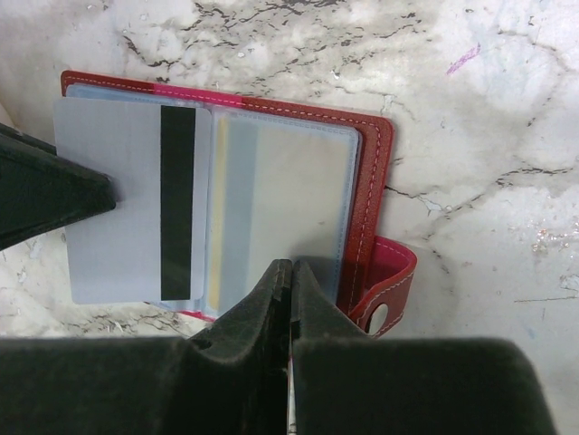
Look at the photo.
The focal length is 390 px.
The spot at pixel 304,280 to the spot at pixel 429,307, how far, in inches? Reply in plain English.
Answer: From the spot at pixel 304,280 to the spot at pixel 429,307 it is 2.1in.
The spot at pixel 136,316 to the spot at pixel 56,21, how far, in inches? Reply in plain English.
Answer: From the spot at pixel 136,316 to the spot at pixel 56,21 it is 5.8in.
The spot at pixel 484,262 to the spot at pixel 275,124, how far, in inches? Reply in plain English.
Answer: From the spot at pixel 484,262 to the spot at pixel 275,124 it is 3.4in.
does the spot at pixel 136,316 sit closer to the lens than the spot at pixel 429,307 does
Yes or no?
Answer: No.
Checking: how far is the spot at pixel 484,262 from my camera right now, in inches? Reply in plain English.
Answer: From the viewpoint of this photo, the spot at pixel 484,262 is 5.0in away.
